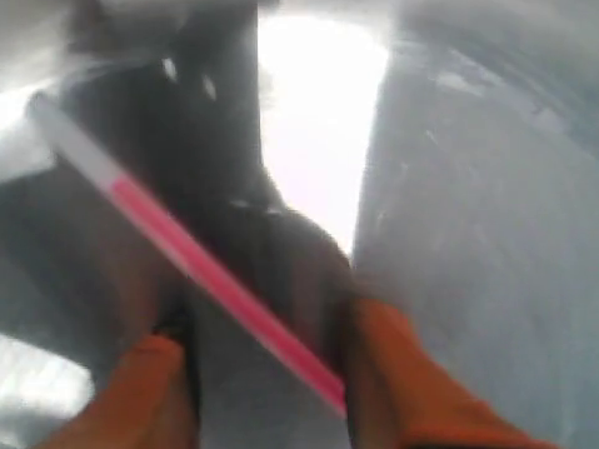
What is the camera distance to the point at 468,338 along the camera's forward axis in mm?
125

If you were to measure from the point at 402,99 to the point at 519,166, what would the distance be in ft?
0.09

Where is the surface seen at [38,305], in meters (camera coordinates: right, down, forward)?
(-0.048, 0.015, 0.112)

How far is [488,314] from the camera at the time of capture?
124 mm

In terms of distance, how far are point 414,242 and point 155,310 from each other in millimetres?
52

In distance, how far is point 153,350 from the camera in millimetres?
100

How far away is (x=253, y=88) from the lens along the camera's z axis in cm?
11.0

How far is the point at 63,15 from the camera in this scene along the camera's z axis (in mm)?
98

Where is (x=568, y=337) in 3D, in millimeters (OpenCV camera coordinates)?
(53, 22, 126)

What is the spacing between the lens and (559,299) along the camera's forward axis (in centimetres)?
12.5

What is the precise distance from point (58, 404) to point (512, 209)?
0.09 meters

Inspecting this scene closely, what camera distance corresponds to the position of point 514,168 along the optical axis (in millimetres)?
120

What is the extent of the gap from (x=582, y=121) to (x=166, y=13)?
0.257 feet

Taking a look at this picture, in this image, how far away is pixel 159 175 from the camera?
0.11m
